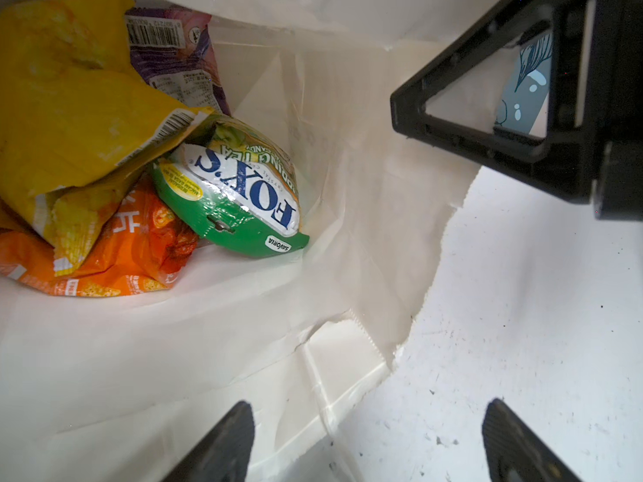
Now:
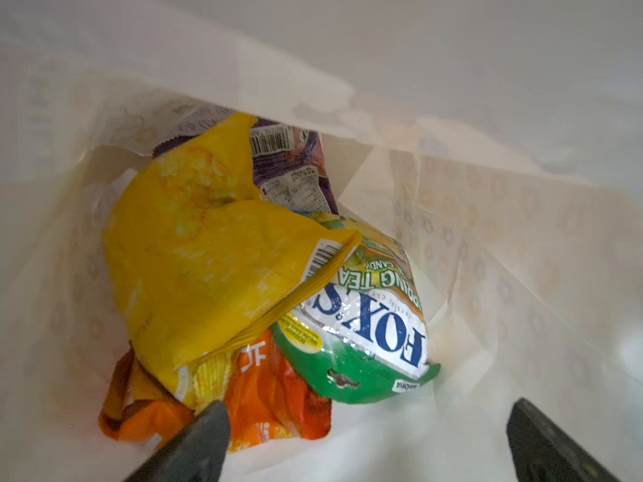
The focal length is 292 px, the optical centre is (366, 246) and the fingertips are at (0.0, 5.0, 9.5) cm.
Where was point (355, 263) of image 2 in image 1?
[237, 145]
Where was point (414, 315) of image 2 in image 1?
[286, 191]
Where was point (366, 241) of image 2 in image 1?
[245, 128]
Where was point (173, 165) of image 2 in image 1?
[29, 11]
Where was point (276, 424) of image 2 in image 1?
[146, 277]
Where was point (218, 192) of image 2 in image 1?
[81, 54]
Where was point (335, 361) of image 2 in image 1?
[214, 209]
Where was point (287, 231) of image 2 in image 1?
[150, 101]
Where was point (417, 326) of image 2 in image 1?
[288, 200]
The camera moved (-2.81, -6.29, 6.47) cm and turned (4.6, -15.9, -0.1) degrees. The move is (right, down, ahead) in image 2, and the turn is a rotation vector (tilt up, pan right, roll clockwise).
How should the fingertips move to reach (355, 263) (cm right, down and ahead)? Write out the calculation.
In image 1: (237, 145)
Lens distortion: small, but non-square pixels can throw off triangulation
Estimated depth ~ 16.5 cm
Right of the camera = (x - centre x) * depth / focal length = (355 - 366) * 16.5 / 292 = -0.6 cm
Down from the camera = (y - centre y) * depth / focal length = (263 - 246) * 16.5 / 292 = 1.0 cm
From the fingertips = (right, down, depth) - fingertips = (-0.6, 1.0, 16.5) - (0.0, 5.0, 9.5) = (-0.6, -4.0, 7.0) cm
If I closed now, would that point be between the fingertips? no
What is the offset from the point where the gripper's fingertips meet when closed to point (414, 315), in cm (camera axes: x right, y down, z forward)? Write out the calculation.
In image 1: (286, 191)
Lens distortion: small, but non-square pixels can throw off triangulation
Estimated depth ~ 17.6 cm
Right of the camera ~ 2.8 cm
Down from the camera ~ 3.9 cm
From the fingertips = (right, down, depth) - fingertips = (2.8, 3.9, 17.6) - (0.0, 5.0, 9.5) = (2.8, -1.1, 8.1) cm
If I closed now, would that point be between the fingertips? no
